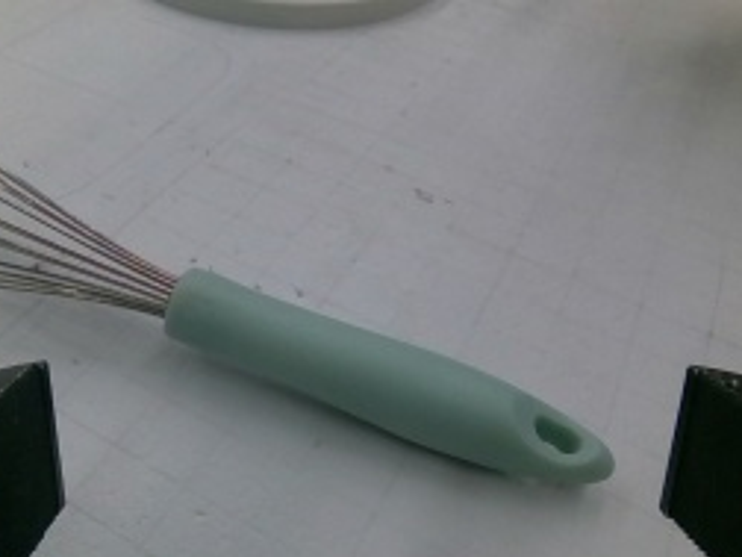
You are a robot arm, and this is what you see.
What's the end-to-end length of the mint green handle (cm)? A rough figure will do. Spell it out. Thirteen centimetres.
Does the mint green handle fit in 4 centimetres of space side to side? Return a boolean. True
